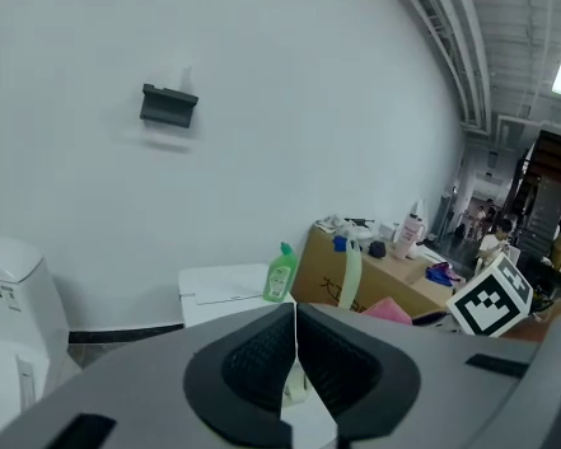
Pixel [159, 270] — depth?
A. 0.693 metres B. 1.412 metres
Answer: A
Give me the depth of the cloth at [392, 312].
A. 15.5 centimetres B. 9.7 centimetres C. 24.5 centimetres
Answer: C
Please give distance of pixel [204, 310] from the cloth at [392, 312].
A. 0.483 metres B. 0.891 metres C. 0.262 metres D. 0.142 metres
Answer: A
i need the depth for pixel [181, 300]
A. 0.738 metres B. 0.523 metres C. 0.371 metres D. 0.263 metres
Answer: B
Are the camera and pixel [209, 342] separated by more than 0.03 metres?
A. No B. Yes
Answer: B
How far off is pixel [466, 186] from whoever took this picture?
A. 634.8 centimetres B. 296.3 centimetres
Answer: B
